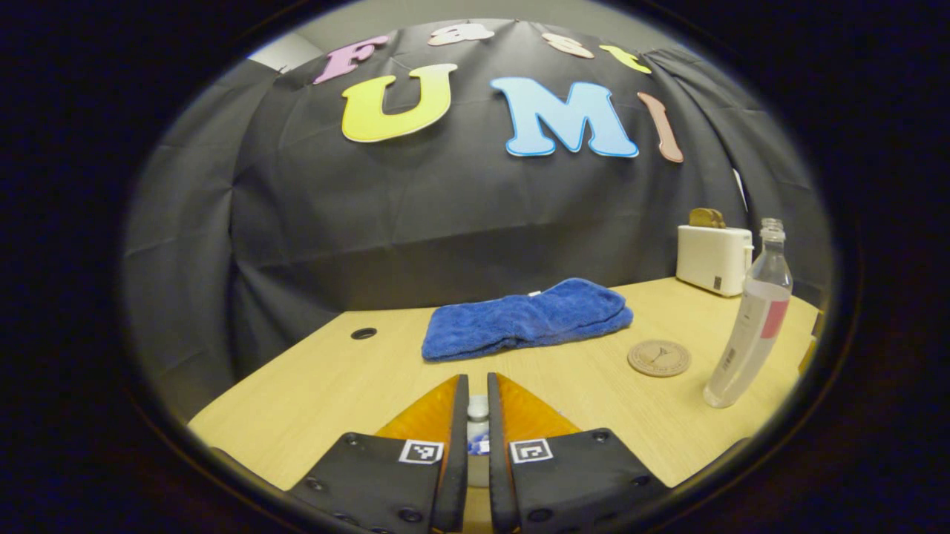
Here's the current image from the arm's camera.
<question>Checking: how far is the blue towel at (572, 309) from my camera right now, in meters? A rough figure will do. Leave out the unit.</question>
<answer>0.40</answer>
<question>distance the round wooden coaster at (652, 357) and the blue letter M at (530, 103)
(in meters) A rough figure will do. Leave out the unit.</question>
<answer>0.71</answer>
